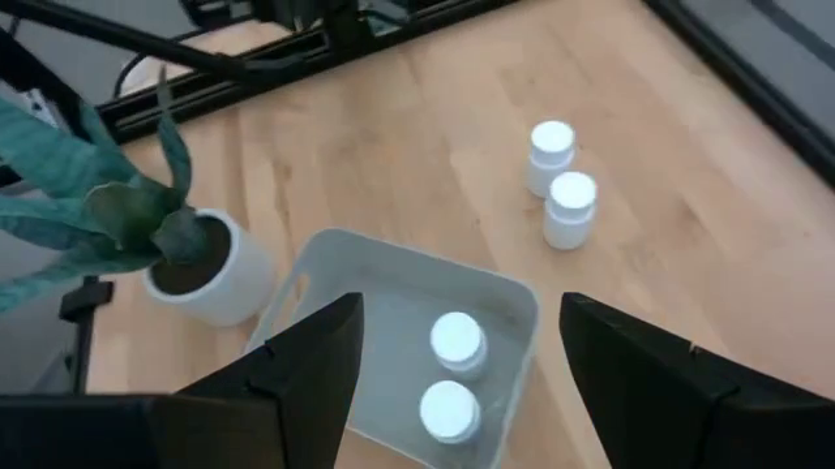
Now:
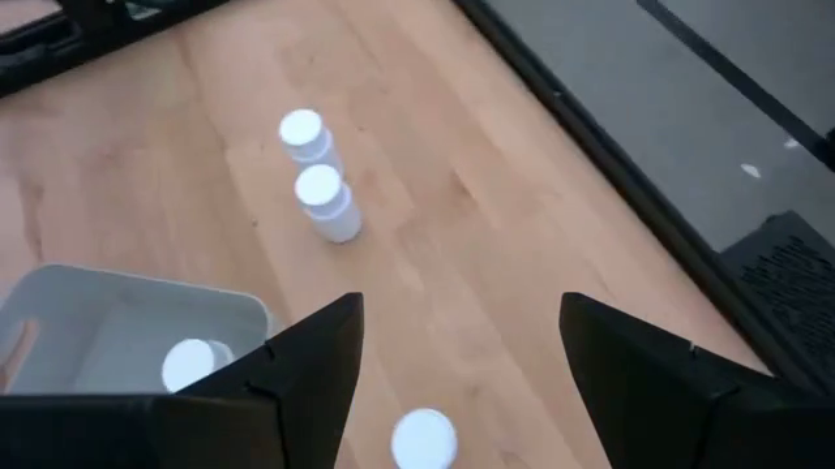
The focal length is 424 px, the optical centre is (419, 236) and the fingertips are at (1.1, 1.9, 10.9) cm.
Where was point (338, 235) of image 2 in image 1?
[564, 242]
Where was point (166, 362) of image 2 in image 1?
[434, 330]
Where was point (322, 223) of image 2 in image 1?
[563, 227]
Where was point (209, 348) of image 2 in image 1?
[475, 323]
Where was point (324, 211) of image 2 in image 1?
[575, 215]
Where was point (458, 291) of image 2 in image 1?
[690, 314]
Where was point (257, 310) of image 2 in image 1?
[528, 298]
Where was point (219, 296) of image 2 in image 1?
[492, 279]
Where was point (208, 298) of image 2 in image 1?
[477, 281]
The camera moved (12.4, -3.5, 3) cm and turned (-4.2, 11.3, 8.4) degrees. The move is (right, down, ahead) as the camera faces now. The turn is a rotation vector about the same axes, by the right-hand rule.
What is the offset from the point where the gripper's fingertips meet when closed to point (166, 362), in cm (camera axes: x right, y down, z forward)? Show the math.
Match in image 1: (434, 330)
Lens distortion: small
Corrected for the turn = (434, 330) rotated by (4.2, -11.3, -8.4) degrees = (362, 302)
Disparity in x = 362 - 166 = 196 px
Pixels from centre = 362 - 419 = -57 px
Depth = (focal length · move right - pixels from centre · move ahead) / disparity = (424 · 12.4 - (-57) · 3) / 196 = (5257.6 - (-171)) / 196 = 5428.6 / 196 = 27.7 cm
Right of the camera ≈ -16.7 cm
Down from the camera ≈ 8.4 cm
From the fingertips = (right, down, depth) - fingertips = (-16.7, 8.4, 27.7) - (1.1, 1.9, 10.9) = (-17.8, 6.5, 16.8) cm
Would the fingertips close on that exact spot? no
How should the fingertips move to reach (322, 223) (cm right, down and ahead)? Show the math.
Match in image 1: (563, 227)
Lens distortion: small
Corrected for the turn = (563, 227) rotated by (4.2, -11.3, -8.4) degrees = (470, 183)
Disparity in x = 470 - 322 = 148 px
Pixels from centre = 470 - 419 = 51 px
Depth = (focal length · move right - pixels from centre · move ahead) / disparity = (424 · 12.4 - 51 · 3) / 148 = (5257.6 - 153) / 148 = 5104.6 / 148 = 34.5 cm
Right of the camera = (x - centre x) · depth / focal length = (322 - 419) · 34.5 / 424 = -7.9 cm
Down from the camera = (y - centre y) · depth / focal length = (223 - 236) · 34.5 / 424 = -1.1 cm
From the fingertips = (right, down, depth) - fingertips = (-7.9, -1.1, 34.5) - (1.1, 1.9, 10.9) = (-9.0, -3.0, 23.6) cm
Would the fingertips close on that exact spot? no
